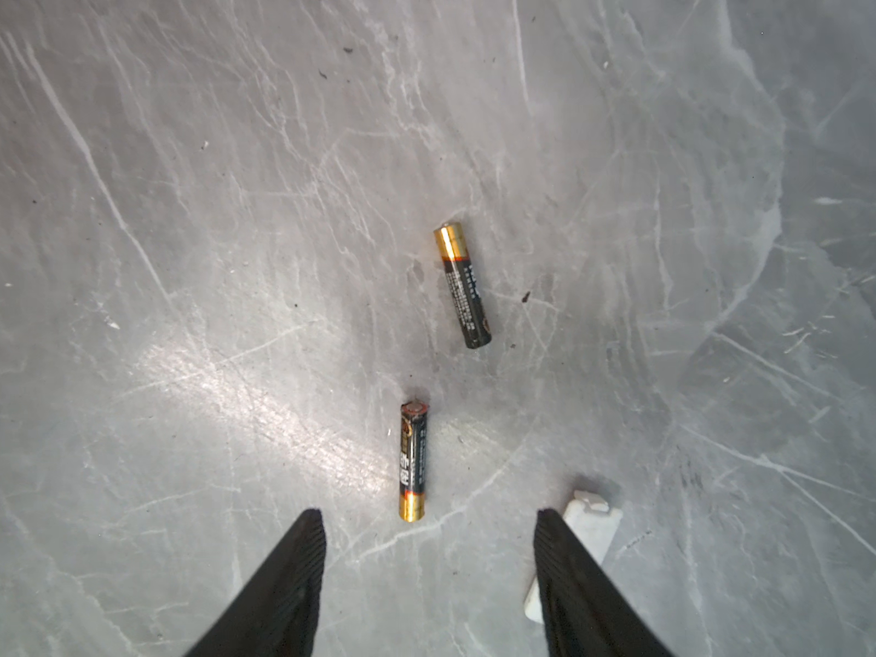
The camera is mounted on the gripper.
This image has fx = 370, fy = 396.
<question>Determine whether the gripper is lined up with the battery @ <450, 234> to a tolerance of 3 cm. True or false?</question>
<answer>false</answer>
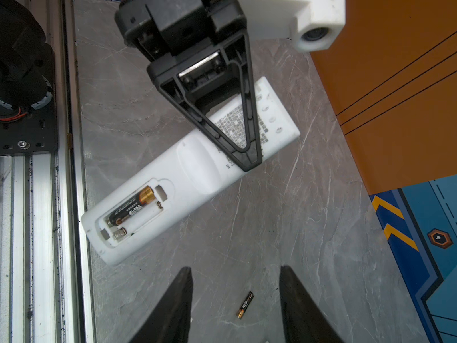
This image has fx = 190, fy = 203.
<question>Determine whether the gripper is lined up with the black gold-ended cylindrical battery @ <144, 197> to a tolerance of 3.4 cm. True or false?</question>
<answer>false</answer>
